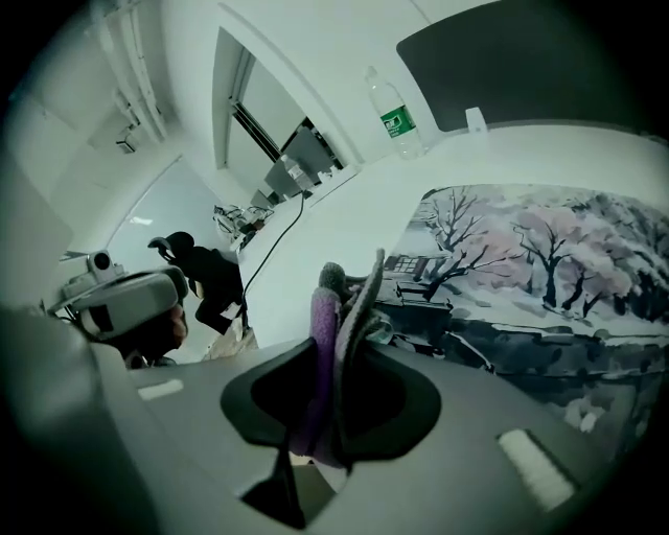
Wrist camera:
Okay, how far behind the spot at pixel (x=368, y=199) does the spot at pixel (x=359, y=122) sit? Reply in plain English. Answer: The extra depth of the spot at pixel (x=359, y=122) over the spot at pixel (x=368, y=199) is 6.9 in.
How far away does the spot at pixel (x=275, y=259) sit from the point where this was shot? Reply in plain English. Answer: The distance between the lens and the spot at pixel (x=275, y=259) is 15.5 in.
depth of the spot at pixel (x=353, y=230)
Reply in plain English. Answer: In this image, the depth of the spot at pixel (x=353, y=230) is roughly 9.9 in.
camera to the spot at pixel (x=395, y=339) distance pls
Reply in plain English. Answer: From the viewpoint of this photo, the spot at pixel (x=395, y=339) is 4.3 in away.
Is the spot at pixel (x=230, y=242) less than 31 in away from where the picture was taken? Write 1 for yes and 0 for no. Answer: 0
